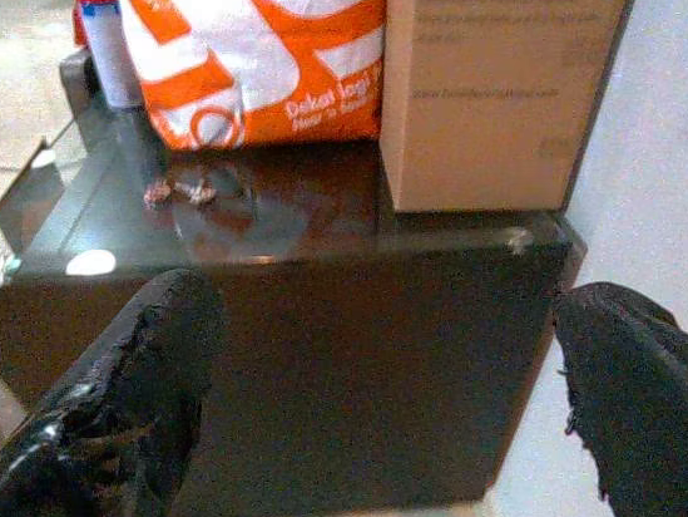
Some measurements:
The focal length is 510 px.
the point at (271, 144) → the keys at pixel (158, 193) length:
5.9 inches
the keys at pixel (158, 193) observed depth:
21.4 inches
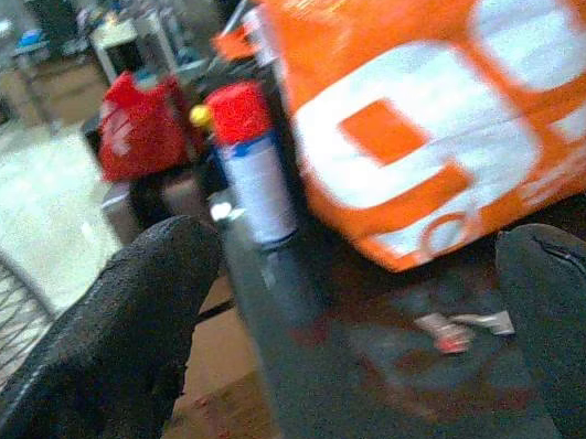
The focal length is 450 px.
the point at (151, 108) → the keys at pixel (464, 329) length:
34.3 inches
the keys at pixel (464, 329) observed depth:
15.8 inches
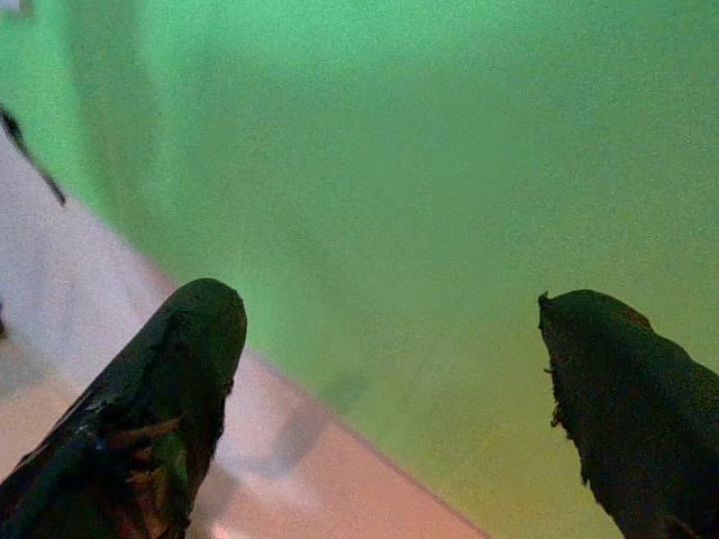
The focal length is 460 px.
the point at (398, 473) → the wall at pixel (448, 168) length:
7.9 inches
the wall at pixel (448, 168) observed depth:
6.2 inches
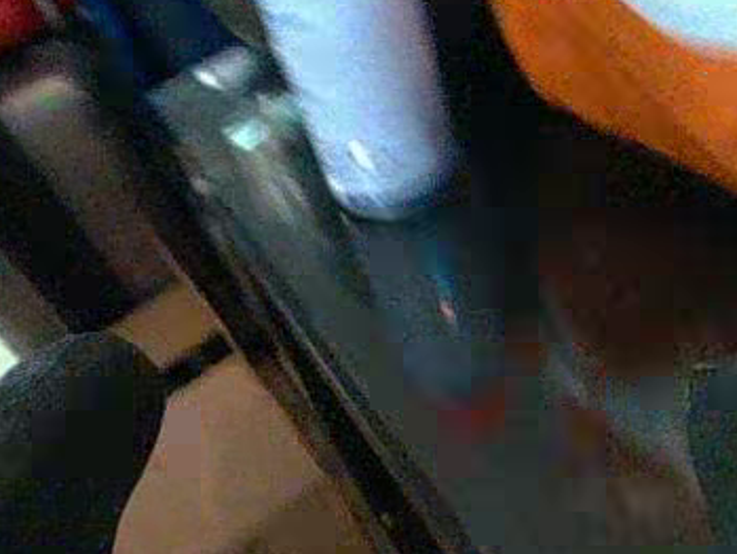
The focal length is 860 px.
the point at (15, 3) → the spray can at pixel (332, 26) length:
25.1 inches
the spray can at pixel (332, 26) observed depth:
13.6 inches
